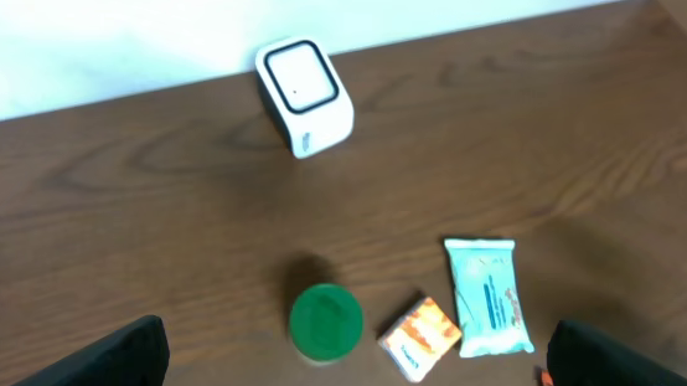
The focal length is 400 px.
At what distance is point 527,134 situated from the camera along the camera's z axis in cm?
59.6

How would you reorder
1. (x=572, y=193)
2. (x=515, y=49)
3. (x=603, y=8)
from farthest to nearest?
(x=603, y=8) → (x=515, y=49) → (x=572, y=193)

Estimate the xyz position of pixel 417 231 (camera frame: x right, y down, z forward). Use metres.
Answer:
(0.092, 0.048, 0.501)

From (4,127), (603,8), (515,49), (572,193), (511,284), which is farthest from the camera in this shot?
(603,8)

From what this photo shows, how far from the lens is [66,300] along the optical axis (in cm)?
41.6

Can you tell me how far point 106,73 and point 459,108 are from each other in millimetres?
475

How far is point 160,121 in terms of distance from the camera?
52.4cm

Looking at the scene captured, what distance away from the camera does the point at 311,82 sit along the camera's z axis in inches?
19.30

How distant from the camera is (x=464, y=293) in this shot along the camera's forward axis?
45.0cm

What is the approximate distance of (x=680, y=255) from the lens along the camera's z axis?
536 millimetres

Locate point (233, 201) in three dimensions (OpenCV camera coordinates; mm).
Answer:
(-131, 10, 488)

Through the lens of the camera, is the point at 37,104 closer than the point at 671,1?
Yes

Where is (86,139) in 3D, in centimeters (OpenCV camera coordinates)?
(-31.5, -6.5, 49.9)

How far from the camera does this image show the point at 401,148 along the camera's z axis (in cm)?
55.4

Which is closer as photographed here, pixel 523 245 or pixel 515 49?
pixel 523 245

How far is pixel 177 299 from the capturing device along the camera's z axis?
43.1 centimetres

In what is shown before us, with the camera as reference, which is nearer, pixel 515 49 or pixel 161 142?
pixel 161 142

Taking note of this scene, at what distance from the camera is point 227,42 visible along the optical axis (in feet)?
1.726

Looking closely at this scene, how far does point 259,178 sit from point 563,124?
468mm

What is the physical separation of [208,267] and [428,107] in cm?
37.4

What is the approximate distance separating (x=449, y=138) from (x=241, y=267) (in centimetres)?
33.3

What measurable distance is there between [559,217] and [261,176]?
1.320ft

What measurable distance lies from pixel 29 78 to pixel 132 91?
0.349 ft
